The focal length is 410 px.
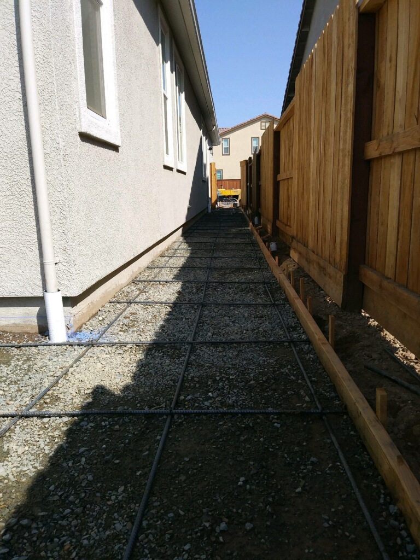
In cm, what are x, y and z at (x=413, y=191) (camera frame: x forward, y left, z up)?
(244, -122, 53)

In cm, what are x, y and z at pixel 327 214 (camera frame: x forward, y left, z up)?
(407, -117, 65)

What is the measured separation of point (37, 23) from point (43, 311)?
2.18m

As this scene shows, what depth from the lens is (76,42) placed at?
10.7ft

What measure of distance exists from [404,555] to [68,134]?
3.25 m

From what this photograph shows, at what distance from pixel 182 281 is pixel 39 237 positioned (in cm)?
236

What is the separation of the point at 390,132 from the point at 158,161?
461 cm

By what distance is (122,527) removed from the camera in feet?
5.03

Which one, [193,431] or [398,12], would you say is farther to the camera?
[398,12]

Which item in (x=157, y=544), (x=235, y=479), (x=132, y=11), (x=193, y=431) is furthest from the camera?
(x=132, y=11)

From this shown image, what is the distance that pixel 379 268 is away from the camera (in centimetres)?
305

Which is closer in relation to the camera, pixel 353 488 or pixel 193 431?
pixel 353 488

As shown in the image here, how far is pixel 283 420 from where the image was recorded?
2.20 meters

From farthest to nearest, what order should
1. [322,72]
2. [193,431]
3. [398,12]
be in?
1. [322,72]
2. [398,12]
3. [193,431]

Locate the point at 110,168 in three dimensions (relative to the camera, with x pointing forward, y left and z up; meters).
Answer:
(4.20, 1.02, 1.14)

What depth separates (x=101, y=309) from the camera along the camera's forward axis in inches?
164

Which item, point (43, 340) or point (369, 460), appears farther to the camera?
point (43, 340)

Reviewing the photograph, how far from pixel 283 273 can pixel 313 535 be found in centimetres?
385

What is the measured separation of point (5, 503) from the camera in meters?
1.66

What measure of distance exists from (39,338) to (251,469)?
2263mm

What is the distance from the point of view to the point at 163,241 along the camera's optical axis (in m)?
7.71

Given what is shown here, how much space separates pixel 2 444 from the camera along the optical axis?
206 centimetres

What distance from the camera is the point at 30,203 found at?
3.19 m
